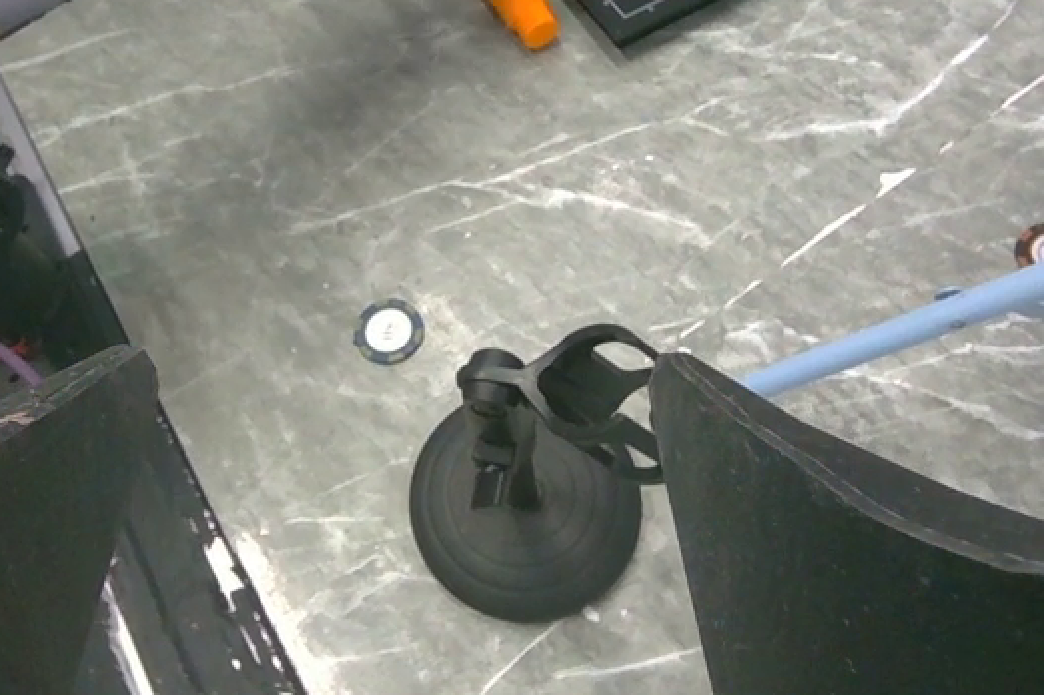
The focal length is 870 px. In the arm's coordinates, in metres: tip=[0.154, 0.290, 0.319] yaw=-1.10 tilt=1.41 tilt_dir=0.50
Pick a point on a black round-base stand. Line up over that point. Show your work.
Black round-base stand: at (498, 482)
Spot straight below the gripper: (538, 621)
Gap right in the image ~ 0.000 m
Gap up in the image ~ 0.026 m
Image right, in the arm's axes = (cos(yaw), sin(yaw)) = (cos(-1.10), sin(-1.10)) = (0.454, -0.891)
Image up, in the arm's axes = (-sin(yaw), cos(yaw)) = (0.891, 0.454)
Move = gap right * image right + gap up * image up = 0.000 * (0.454, -0.891) + 0.026 * (0.891, 0.454) = (0.023, 0.012) m
New position = tip + move = (0.154, 0.290) + (0.023, 0.012) = (0.177, 0.302) m
Distance to move = sqrt(0.023**2 + 0.012**2) = 0.026 m
Already lined up (within 0.02 m)? 0.026 >= 0.02, so no
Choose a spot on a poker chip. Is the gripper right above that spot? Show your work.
Poker chip: at (392, 326)
Spot straight below the gripper: (538, 621)
Gap right in the image ~ -0.074 m
Gap up in the image ~ 0.160 m
Image right, in the arm's axes = (cos(yaw), sin(yaw)) = (cos(-1.10), sin(-1.10)) = (0.454, -0.891)
Image up, in the arm's axes = (-sin(yaw), cos(yaw)) = (0.891, 0.454)
Move = gap right * image right + gap up * image up = -0.074 * (0.454, -0.891) + 0.160 * (0.891, 0.454) = (0.109, 0.139) m
New position = tip + move = (0.154, 0.290) + (0.109, 0.139) = (0.263, 0.429) m
Distance to move = sqrt(0.109**2 + 0.139**2) = 0.177 m
Lined up (within 0.02 m)? 0.177 >= 0.02, so no
